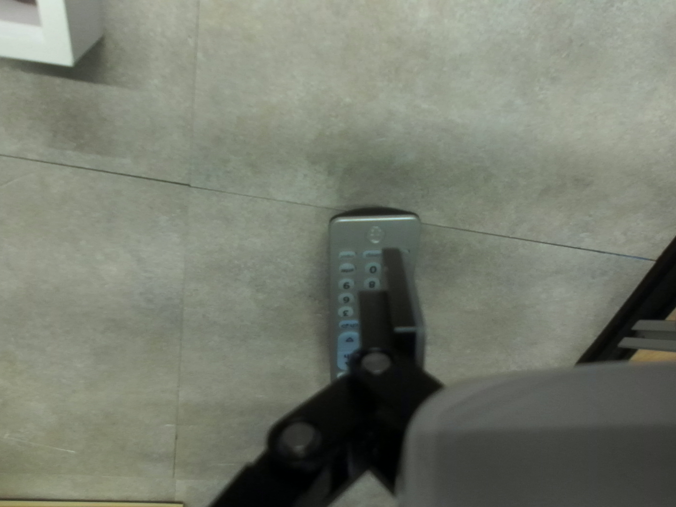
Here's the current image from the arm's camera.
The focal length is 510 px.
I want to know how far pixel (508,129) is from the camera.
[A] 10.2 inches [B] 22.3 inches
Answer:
[A] 10.2 inches
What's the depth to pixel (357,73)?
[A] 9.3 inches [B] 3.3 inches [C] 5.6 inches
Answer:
[A] 9.3 inches
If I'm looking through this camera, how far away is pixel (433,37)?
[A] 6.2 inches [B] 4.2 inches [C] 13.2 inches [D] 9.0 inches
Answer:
[D] 9.0 inches
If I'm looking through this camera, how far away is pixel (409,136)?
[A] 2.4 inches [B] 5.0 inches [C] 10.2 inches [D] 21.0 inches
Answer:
[C] 10.2 inches
